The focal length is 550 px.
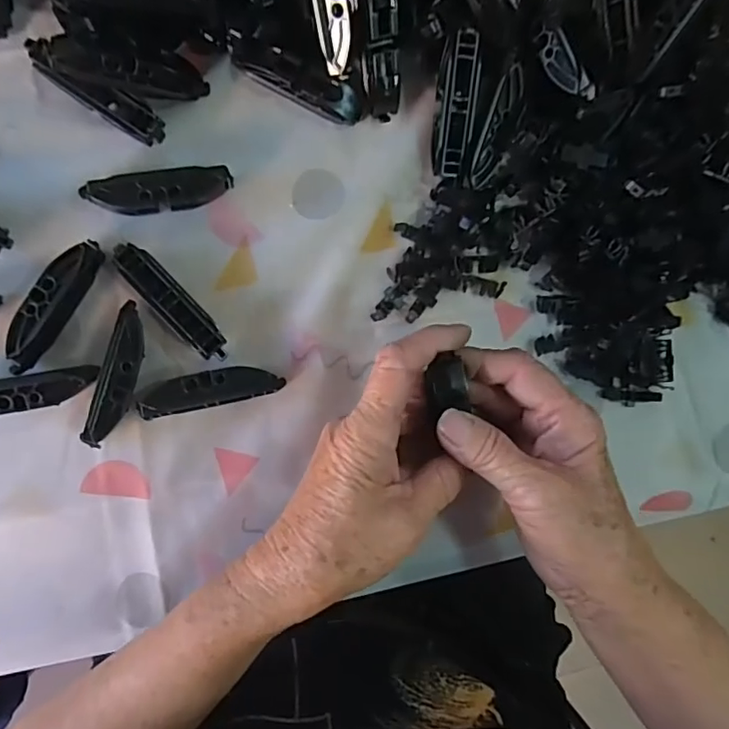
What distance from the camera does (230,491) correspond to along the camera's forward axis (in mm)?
313

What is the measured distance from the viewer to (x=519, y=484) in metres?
0.25

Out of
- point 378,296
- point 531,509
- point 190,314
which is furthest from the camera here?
point 378,296

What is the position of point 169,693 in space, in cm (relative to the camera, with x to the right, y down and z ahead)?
(-8.6, 14.5, 23.0)

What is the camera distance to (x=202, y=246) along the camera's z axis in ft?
1.05

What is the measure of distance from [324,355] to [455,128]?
153 mm

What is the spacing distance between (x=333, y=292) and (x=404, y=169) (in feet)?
0.28

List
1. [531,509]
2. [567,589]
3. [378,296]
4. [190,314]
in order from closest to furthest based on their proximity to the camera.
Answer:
[531,509] < [567,589] < [190,314] < [378,296]

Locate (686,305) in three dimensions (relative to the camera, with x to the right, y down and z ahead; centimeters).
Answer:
(20.3, -3.7, 36.9)

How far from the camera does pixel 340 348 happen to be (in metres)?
0.33

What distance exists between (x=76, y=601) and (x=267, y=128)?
0.30 metres

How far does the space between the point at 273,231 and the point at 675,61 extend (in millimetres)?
256

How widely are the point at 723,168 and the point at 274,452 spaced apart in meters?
0.31

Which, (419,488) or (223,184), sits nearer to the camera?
(419,488)

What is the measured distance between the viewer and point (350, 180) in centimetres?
33.3

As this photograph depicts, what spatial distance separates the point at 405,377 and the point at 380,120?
0.18 m

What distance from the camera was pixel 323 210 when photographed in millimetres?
330

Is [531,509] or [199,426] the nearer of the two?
[531,509]

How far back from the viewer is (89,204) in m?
0.30

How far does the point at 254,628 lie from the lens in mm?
237

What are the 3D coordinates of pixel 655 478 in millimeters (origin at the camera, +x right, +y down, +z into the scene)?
(184, 73, 364)

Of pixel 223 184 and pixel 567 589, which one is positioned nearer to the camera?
pixel 567 589

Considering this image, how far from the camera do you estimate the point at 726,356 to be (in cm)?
37.4
